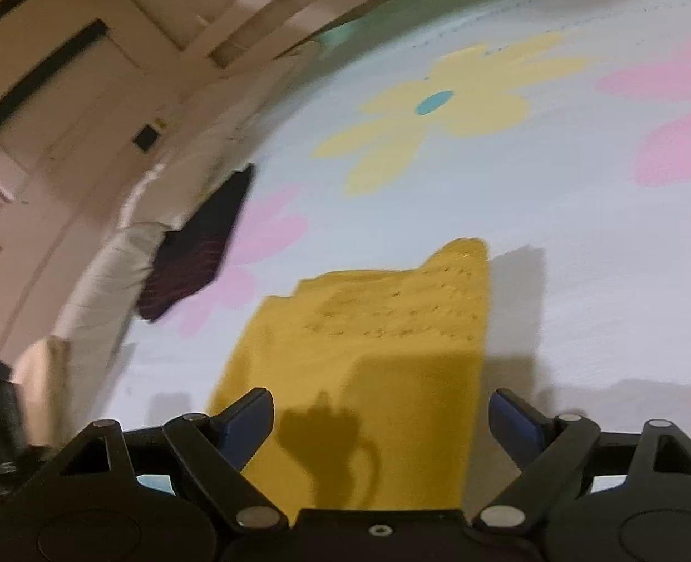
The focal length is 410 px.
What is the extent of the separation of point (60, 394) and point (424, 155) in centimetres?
62.9

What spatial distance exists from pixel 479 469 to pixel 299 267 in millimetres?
282

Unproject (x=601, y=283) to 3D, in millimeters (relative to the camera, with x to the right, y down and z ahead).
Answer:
(144, 0, 204)

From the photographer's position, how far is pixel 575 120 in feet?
0.954

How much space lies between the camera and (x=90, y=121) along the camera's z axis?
900 millimetres

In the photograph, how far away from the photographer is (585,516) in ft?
0.157

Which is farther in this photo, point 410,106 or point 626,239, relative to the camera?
point 410,106

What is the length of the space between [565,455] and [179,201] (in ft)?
2.687

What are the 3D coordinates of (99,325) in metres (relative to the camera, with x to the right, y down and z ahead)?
(-0.436, 0.070, 0.640)

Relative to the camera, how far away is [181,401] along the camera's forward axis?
0.406 meters

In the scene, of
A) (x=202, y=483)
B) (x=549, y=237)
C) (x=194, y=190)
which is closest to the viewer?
(x=202, y=483)

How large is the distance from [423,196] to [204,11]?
1068 mm

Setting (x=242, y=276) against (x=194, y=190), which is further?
(x=194, y=190)

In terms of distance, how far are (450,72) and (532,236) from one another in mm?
326

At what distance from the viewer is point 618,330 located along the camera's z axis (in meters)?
0.182

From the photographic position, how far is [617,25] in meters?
0.331

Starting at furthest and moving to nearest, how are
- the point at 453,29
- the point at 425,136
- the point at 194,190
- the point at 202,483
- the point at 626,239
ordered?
1. the point at 194,190
2. the point at 453,29
3. the point at 425,136
4. the point at 626,239
5. the point at 202,483

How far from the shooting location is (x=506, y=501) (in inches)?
2.26

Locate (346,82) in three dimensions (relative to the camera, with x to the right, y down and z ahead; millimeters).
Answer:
(-5, -358, 691)

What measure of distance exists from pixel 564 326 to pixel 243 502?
0.200 metres

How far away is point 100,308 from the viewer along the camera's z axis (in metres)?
0.651

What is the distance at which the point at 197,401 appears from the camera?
388 millimetres

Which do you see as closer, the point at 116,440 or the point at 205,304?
the point at 116,440
